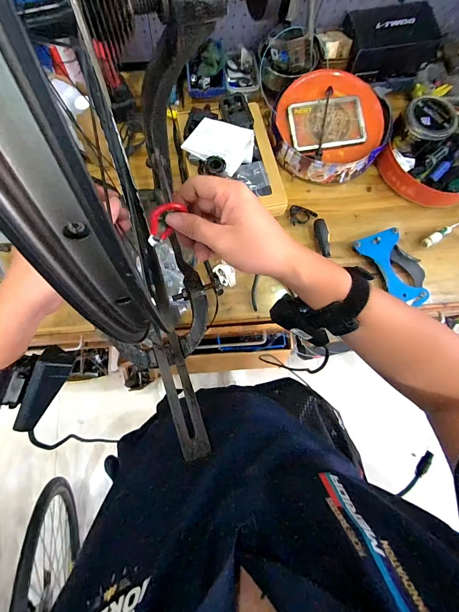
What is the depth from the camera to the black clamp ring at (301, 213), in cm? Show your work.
Edges: (288, 215), (318, 216)
Real span across the line of sight ≈ 7.5 cm
Span in the image = √((318 − 288)² + (216 − 215)²) = 30 px
Focal length ≈ 300 px
Distance = focal length × real span / span in the image = 300 × 7.5 / 30 = 75.0 cm
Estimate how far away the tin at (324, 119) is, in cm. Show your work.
Edges: (271, 126), (390, 126)
Real span across the line of sight ≈ 30.6 cm
Span in the image = 390 − 271 = 119 px
Distance = focal length × real span / span in the image = 300 × 30.6 / 119 = 77.1 cm
